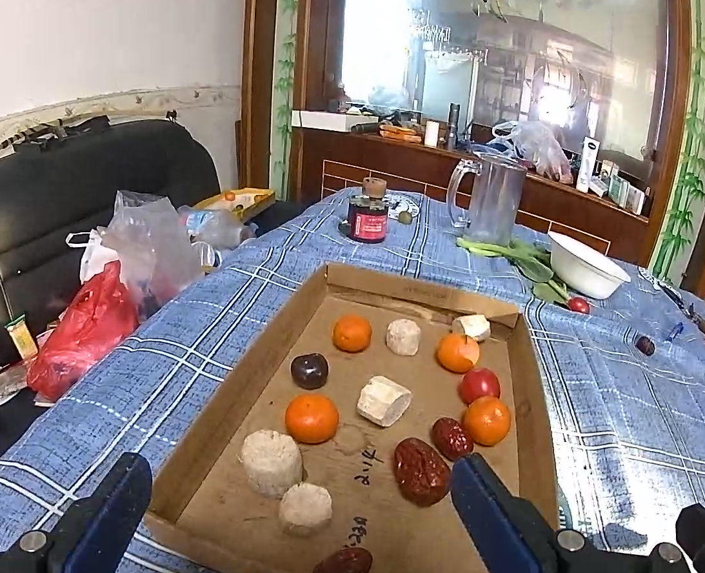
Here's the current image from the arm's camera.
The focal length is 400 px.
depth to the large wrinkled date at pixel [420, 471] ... 0.203 metres.
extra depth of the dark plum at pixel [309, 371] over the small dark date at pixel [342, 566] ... 0.122 metres.
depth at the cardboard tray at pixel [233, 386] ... 0.236 metres.
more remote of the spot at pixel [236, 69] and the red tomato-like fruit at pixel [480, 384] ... The spot at pixel [236, 69].
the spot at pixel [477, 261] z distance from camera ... 0.569 metres.
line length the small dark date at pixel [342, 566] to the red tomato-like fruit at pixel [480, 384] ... 0.169 metres.
